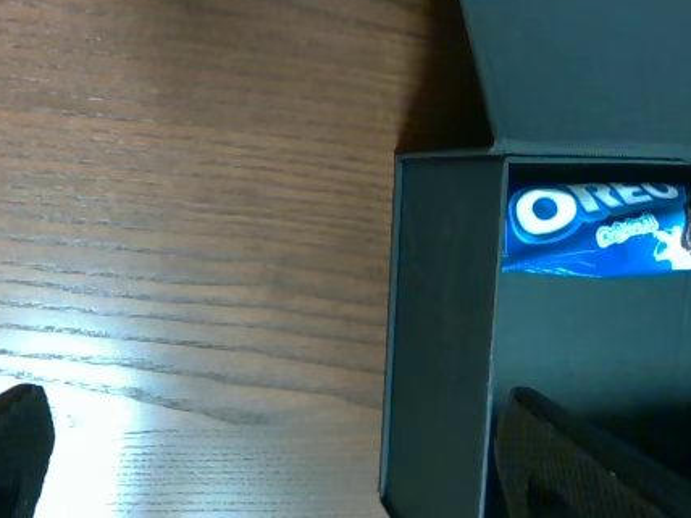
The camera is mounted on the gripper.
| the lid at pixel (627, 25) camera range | 20.4 centimetres |
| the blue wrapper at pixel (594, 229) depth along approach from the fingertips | 13.4 centimetres |
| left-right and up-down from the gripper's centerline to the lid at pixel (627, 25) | Right: 14.1 centimetres, up: 5.4 centimetres |
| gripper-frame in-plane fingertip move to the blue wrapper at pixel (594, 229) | Right: 14.3 centimetres, down: 2.9 centimetres |
